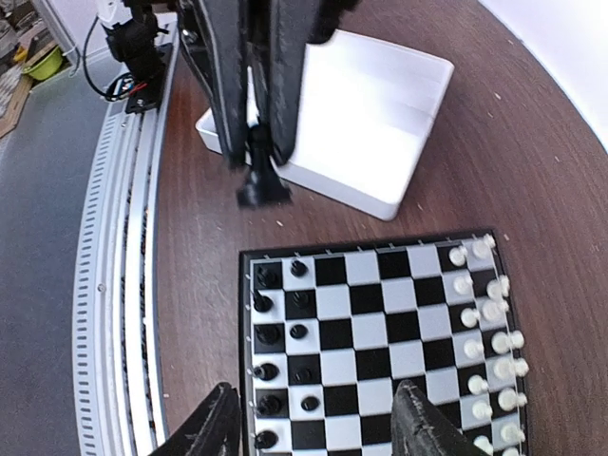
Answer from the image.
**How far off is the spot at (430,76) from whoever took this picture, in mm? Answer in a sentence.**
The distance from the camera to the spot at (430,76) is 435 mm.

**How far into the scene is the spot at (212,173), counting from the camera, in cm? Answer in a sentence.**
The spot at (212,173) lies at roughly 40.0 cm from the camera.

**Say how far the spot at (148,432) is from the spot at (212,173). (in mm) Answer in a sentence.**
The straight-line distance between the spot at (148,432) and the spot at (212,173) is 322 mm.

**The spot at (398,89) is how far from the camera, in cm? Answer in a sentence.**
The camera sees the spot at (398,89) at a depth of 43.5 cm.

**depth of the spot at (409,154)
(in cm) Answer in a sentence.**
The camera is separated from the spot at (409,154) by 38.3 cm.

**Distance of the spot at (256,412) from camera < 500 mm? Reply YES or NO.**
YES

